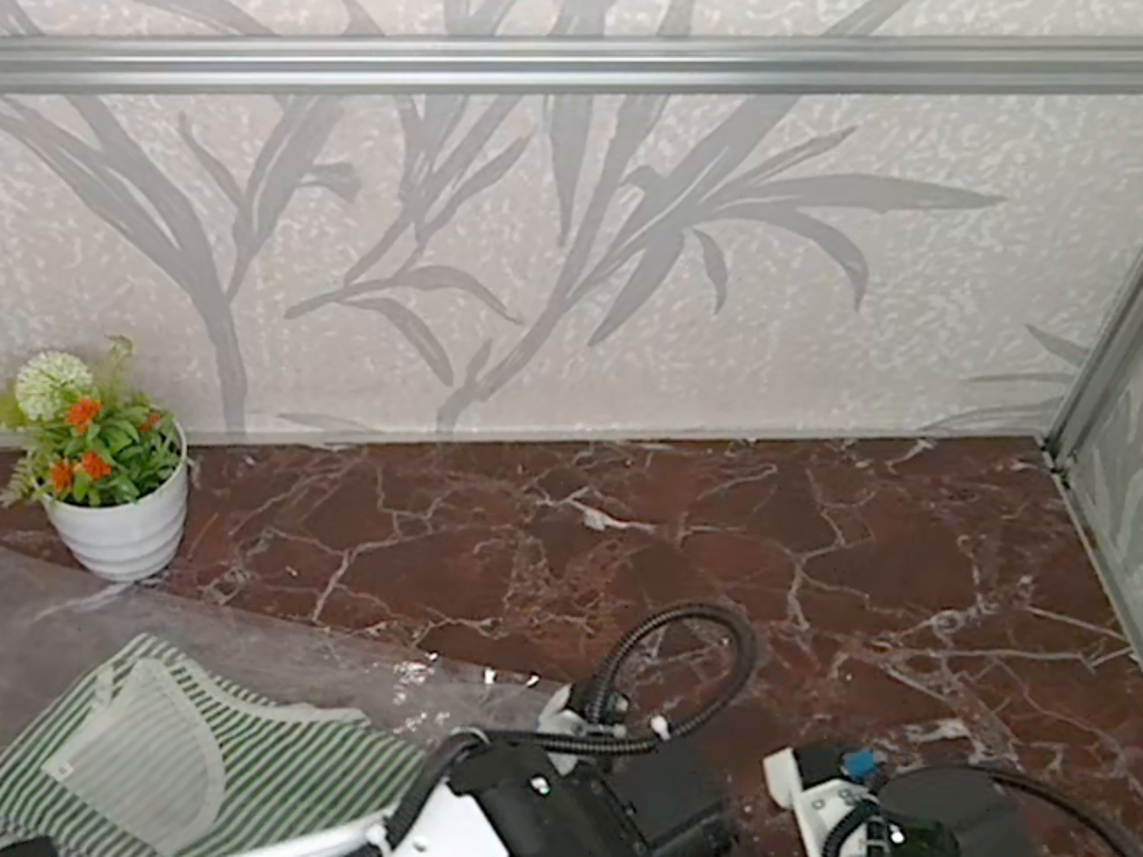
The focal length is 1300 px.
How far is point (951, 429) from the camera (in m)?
1.272
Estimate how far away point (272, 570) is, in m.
1.138
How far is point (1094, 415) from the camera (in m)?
1.219
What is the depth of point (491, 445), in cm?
124.8
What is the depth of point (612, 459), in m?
1.224
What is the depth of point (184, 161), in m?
1.046
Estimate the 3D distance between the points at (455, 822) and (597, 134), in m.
0.669
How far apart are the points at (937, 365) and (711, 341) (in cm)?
22.2
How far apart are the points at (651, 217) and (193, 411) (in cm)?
46.1
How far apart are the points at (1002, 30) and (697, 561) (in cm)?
47.4
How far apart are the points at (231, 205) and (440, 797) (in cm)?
67.4
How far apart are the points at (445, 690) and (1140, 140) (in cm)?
70.5
